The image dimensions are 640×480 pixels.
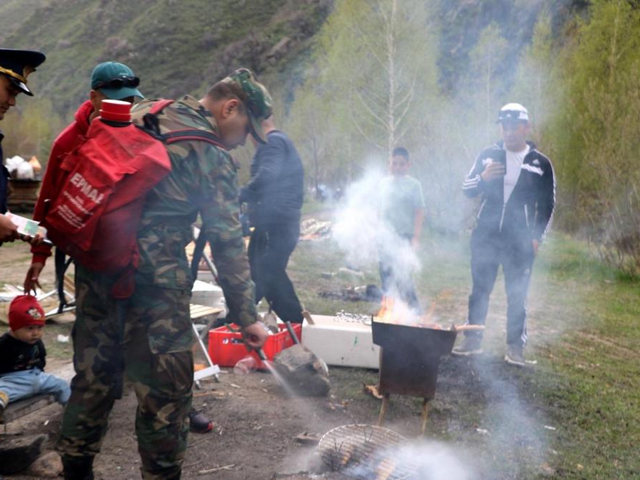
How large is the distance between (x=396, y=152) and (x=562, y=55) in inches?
622

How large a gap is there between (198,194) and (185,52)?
63.4 meters

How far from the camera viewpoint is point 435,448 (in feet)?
14.6

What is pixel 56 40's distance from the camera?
71.1m

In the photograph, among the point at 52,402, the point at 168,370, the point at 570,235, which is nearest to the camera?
the point at 168,370

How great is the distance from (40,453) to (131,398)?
115cm

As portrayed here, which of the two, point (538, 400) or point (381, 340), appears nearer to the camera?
point (381, 340)

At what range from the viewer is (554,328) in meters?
8.67

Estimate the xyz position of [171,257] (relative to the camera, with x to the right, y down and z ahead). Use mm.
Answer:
(-682, 79, 2893)

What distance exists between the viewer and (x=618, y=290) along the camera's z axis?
40.1 ft

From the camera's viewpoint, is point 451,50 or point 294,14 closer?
point 451,50

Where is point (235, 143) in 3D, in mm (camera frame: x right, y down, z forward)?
(-424, -486, 3176)

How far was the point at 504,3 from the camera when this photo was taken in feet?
175

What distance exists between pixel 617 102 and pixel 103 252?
16.5 m

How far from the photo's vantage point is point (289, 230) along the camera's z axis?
6375mm

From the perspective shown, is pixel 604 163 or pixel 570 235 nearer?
pixel 604 163

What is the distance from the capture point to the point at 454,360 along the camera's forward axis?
6.51m

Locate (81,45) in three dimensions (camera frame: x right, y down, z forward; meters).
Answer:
(-25.94, -21.18, 68.01)

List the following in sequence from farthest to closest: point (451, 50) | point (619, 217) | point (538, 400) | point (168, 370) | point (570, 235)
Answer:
point (451, 50) → point (570, 235) → point (619, 217) → point (538, 400) → point (168, 370)

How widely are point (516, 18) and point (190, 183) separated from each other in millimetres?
53260

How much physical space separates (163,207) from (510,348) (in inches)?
186

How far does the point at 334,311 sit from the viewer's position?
8727 millimetres

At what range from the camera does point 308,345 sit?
606cm
